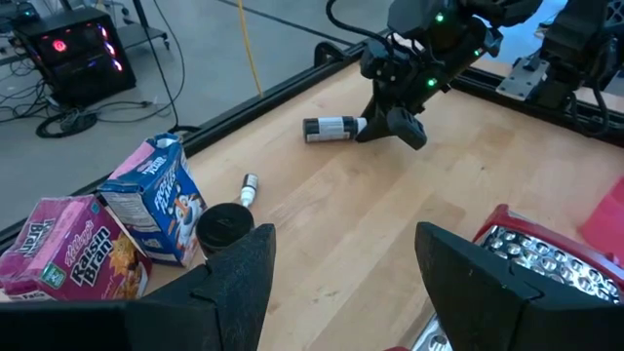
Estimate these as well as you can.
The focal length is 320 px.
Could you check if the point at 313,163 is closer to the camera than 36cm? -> no
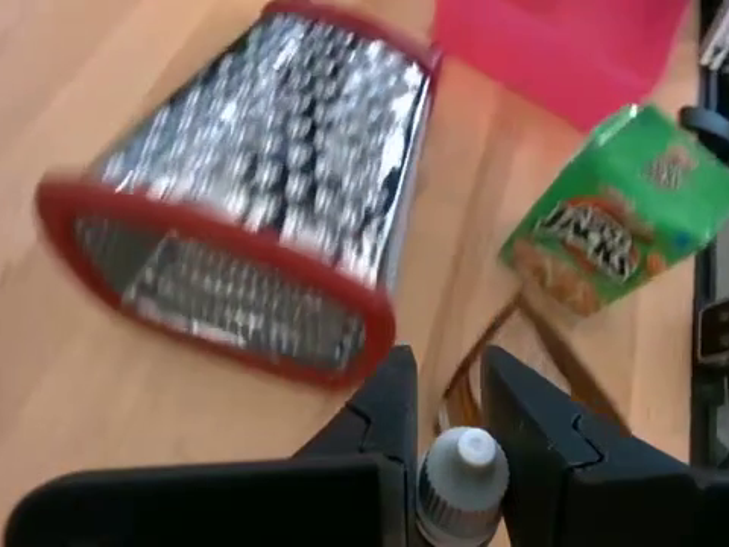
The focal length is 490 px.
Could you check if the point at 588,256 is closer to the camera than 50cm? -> yes
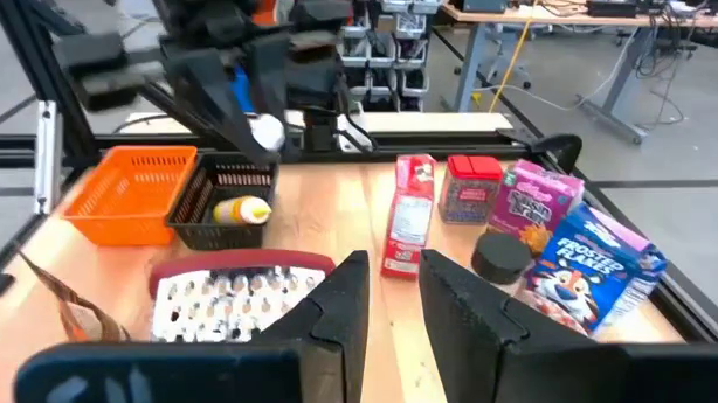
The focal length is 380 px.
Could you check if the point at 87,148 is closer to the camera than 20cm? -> no
